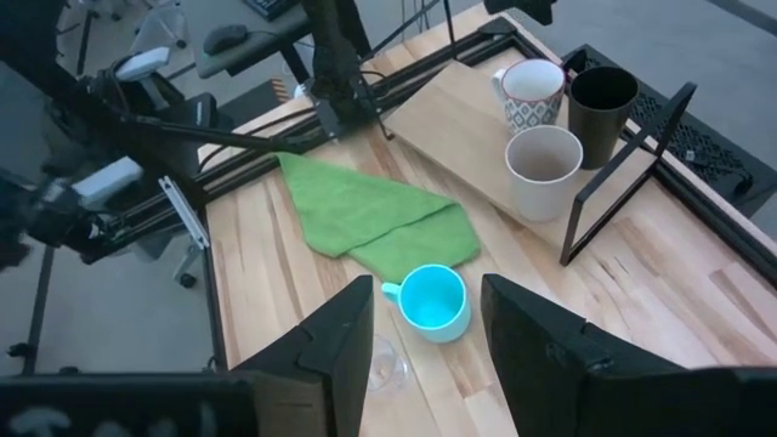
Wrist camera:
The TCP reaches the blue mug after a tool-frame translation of 4.5 centimeters to the right, 23.5 centimeters down and 38.1 centimeters forward.
